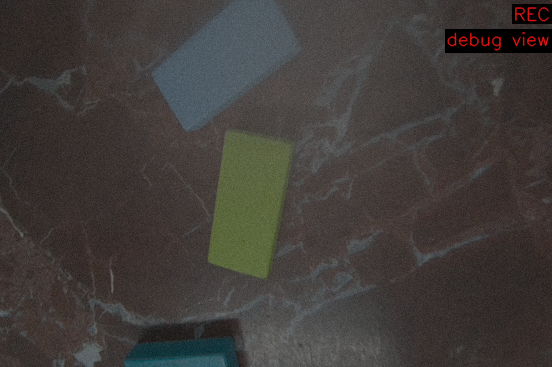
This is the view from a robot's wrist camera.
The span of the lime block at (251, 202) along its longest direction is 61 mm.
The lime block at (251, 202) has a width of 31 mm.
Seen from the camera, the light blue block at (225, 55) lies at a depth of 145 mm.
